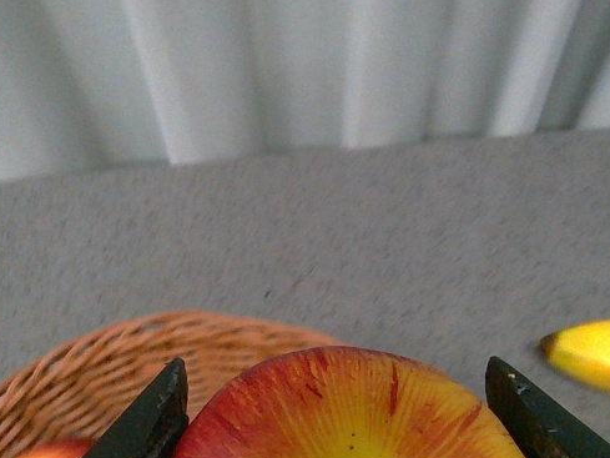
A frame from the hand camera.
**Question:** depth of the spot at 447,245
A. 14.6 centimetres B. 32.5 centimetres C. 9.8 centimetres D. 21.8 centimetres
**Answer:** B.

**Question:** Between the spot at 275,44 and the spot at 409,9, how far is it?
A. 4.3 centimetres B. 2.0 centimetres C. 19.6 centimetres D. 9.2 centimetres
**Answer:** D.

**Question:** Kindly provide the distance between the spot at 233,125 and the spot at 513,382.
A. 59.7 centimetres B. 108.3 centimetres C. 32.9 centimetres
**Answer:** C.

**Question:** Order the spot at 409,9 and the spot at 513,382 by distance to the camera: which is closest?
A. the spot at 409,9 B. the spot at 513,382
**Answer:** B.

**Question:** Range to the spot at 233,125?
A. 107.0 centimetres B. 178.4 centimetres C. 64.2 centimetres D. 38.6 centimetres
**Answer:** D.

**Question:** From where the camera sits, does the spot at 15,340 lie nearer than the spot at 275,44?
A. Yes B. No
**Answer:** A.

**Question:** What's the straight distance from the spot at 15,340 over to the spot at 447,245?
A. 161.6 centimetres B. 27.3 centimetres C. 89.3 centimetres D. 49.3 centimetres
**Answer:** B.

